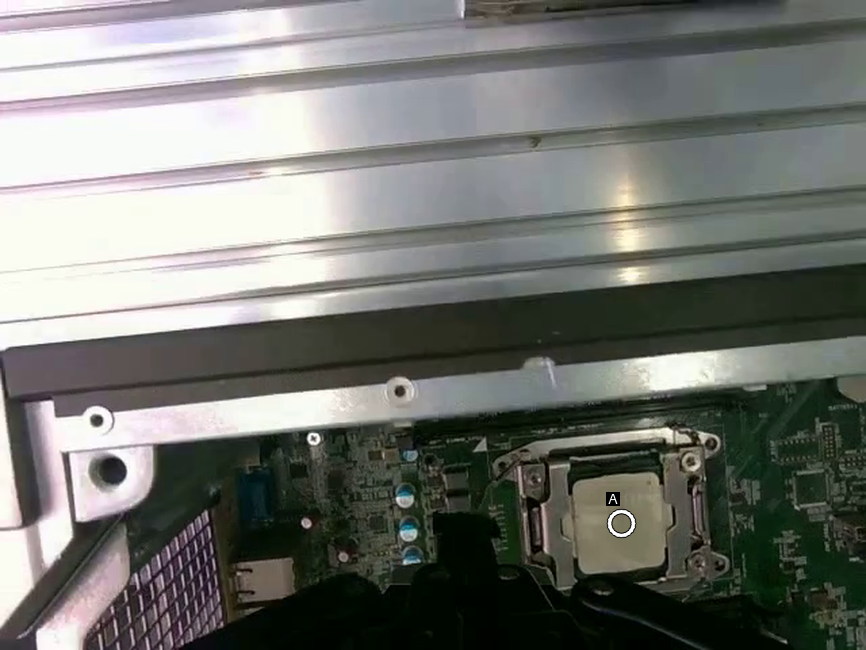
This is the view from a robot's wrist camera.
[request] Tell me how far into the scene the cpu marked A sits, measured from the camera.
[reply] 23.5 centimetres
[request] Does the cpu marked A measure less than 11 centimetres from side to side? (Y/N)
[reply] Y
